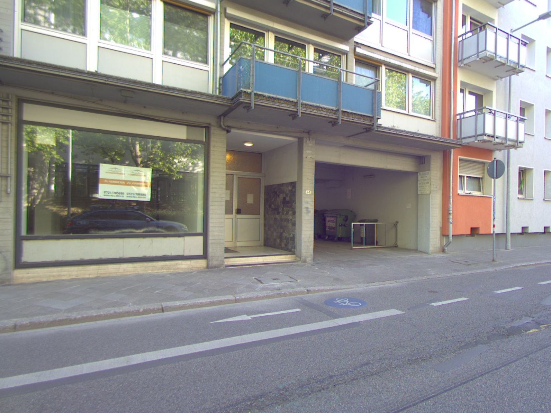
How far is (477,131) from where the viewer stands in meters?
11.2

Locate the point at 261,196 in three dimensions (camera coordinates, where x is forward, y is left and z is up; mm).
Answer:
(11597, 454, 308)

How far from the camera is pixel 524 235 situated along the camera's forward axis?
14507mm

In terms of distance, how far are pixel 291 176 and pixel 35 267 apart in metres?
6.18

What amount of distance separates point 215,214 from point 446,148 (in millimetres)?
8649

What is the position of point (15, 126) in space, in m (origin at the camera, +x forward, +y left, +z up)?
(6.80, 4.87, 1.45)

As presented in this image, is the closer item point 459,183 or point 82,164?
point 459,183

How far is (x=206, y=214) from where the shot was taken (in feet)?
27.4

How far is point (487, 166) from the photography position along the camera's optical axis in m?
10.7

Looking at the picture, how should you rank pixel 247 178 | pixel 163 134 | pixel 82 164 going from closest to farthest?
pixel 163 134, pixel 247 178, pixel 82 164

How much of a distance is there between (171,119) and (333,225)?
914 centimetres

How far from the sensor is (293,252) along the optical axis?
964 centimetres

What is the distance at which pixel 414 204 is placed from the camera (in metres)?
12.5

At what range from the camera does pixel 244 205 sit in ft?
37.2

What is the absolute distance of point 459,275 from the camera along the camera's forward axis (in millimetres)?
8147

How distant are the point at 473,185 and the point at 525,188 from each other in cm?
323

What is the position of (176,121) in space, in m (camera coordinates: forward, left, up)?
(8.02, 2.26, 1.88)

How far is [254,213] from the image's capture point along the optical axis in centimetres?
1148

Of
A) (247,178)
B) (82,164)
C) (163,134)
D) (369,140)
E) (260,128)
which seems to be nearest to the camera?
(163,134)

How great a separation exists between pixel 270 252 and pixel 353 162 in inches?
158

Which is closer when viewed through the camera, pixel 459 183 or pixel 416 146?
pixel 416 146

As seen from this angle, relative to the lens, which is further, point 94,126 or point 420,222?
point 420,222

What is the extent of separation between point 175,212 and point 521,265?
10.9 m
